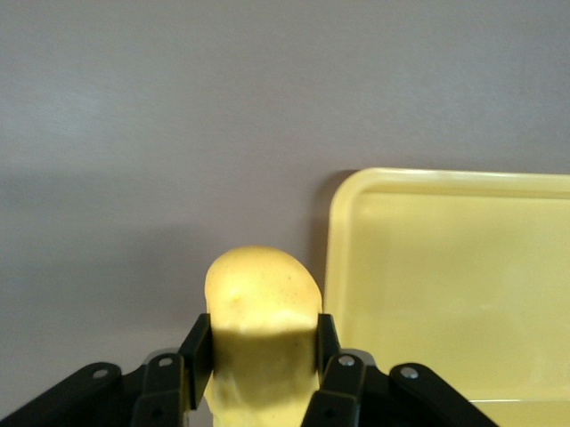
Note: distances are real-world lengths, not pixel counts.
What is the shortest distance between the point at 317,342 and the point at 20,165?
290 mm

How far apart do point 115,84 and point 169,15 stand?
0.070 m

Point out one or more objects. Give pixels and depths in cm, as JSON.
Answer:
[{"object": "potato", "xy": [260, 311], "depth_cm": 14.4}]

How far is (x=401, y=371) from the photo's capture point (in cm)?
10.9

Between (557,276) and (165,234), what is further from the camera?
(557,276)

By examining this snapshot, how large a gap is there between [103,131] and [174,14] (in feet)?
0.359

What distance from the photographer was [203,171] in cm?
29.4

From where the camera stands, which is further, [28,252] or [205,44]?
[28,252]

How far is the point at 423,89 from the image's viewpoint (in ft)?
0.951

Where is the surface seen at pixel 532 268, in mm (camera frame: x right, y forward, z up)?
(233, 326, -49)

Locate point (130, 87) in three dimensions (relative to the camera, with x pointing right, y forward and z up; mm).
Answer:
(-128, 279, 106)

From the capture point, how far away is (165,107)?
0.283 m

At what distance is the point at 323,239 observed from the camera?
310 mm

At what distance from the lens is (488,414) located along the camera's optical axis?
13.51 inches

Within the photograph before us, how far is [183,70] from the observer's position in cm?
27.8

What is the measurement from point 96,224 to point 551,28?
0.421m

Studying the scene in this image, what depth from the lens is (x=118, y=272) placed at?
306mm
